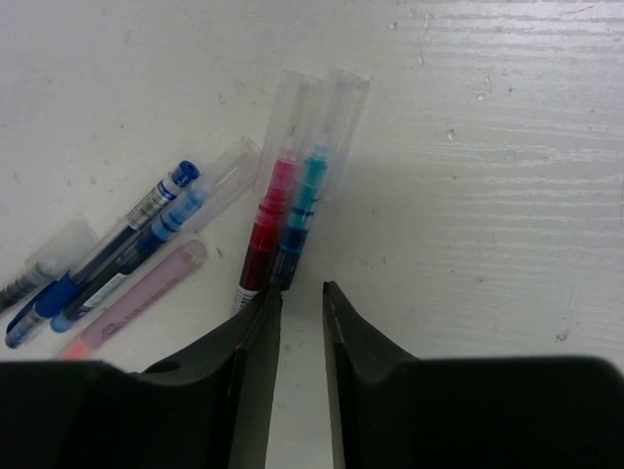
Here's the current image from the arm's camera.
<question>What's the z-distance of the spot at x=332, y=122 from the camera?</question>
<answer>0.139 m</answer>
<question>How far away from the viewer does the spot at x=169, y=201 sit?</question>
<answer>0.161 m</answer>
<question>quick q: the spot at x=27, y=334 farther from cam than the spot at x=583, y=166?</question>
<answer>Yes</answer>
